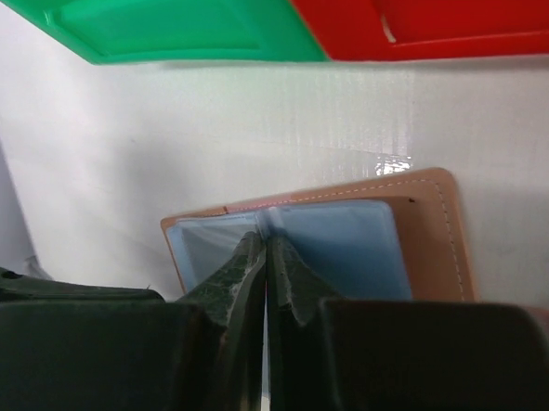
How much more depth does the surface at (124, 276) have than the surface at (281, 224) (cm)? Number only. 13.2
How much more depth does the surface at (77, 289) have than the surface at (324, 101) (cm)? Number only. 6.1
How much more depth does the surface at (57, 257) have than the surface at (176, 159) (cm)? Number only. 21.2
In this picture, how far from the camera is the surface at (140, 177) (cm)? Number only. 21.2
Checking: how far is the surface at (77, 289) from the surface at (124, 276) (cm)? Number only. 9.7
